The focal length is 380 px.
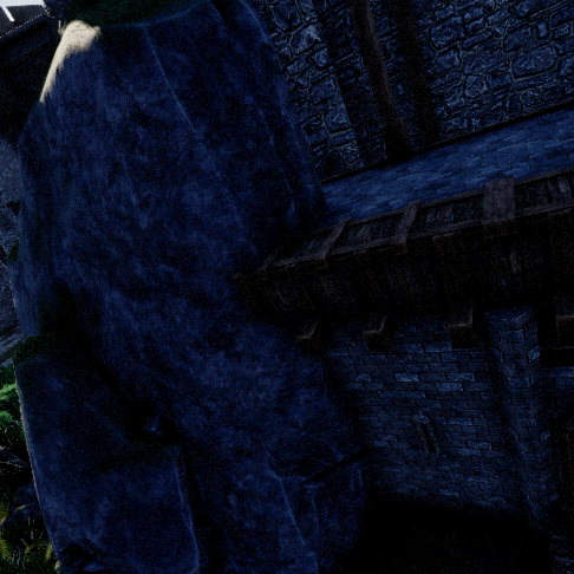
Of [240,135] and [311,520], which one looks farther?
[311,520]

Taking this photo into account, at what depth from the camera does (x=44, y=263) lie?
7830 mm

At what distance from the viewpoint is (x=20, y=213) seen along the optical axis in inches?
339

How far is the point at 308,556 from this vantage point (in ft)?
20.9

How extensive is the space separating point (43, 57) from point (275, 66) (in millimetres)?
5441

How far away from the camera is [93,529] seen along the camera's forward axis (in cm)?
667

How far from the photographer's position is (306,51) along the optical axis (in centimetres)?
879

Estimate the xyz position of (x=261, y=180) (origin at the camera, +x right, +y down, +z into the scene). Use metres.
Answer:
(-0.37, -1.60, 5.86)

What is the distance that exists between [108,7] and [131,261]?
410cm

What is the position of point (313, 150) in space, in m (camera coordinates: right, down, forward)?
(0.68, -3.36, 9.63)

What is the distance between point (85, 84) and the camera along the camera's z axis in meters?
6.05

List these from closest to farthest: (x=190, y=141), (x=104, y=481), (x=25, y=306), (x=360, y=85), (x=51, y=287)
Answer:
1. (x=190, y=141)
2. (x=104, y=481)
3. (x=51, y=287)
4. (x=25, y=306)
5. (x=360, y=85)

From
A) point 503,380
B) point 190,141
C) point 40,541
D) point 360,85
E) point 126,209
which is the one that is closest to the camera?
point 503,380

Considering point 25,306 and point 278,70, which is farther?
point 25,306

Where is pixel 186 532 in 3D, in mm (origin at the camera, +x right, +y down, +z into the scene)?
(-1770, 4326, 6453)

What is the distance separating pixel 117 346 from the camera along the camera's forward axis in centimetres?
695

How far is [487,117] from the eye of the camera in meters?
9.23

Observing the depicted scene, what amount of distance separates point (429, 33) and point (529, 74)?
241 centimetres

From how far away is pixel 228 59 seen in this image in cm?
589

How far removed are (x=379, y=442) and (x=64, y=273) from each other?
676cm

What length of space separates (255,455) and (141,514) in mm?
2399

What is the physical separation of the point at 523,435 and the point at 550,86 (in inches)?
307

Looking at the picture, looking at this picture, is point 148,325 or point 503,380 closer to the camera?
point 503,380
